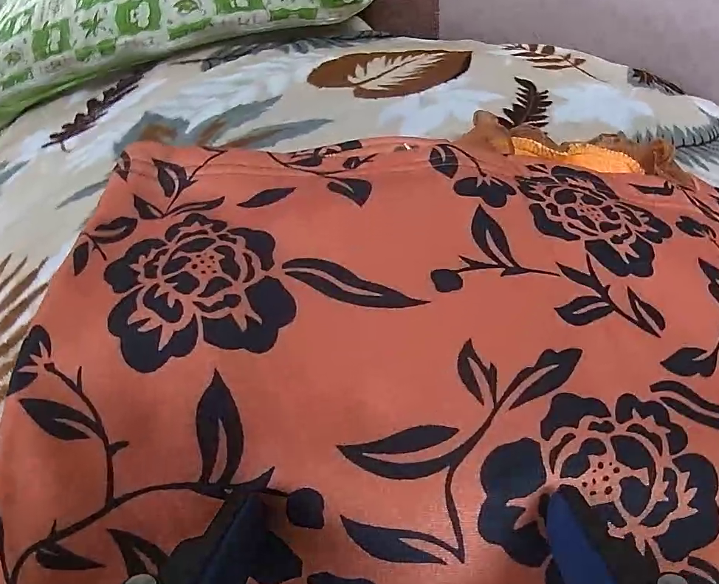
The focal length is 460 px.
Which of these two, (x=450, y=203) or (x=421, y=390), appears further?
(x=450, y=203)

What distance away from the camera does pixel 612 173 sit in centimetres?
22.7

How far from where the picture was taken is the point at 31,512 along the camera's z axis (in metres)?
0.096

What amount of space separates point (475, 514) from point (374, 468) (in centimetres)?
3.0

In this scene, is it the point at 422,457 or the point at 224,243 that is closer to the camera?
the point at 422,457

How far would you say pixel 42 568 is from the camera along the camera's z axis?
3.40 inches

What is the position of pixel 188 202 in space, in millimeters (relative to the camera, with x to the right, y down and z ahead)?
(-80, -44, 200)

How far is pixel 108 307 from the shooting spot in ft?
0.486

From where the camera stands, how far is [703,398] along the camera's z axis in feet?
0.401

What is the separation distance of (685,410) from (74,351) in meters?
0.210

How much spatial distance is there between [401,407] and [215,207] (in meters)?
0.126

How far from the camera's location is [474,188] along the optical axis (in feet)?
0.646

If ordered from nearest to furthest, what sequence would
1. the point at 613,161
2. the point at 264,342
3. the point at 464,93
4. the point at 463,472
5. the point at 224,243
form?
1. the point at 463,472
2. the point at 264,342
3. the point at 224,243
4. the point at 613,161
5. the point at 464,93

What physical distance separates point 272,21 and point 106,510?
432 mm

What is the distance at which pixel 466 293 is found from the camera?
157mm

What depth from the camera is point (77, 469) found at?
0.356ft

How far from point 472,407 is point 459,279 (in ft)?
0.169

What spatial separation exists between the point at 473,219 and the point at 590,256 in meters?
0.052

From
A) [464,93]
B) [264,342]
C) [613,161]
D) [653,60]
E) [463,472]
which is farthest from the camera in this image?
[653,60]

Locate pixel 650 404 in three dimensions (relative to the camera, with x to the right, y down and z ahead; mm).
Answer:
(95, 34, 122)

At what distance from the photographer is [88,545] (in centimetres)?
9.5

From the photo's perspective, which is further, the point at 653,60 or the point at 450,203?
the point at 653,60

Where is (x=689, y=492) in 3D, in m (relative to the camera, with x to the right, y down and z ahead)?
(0.098, 0.056, 0.098)
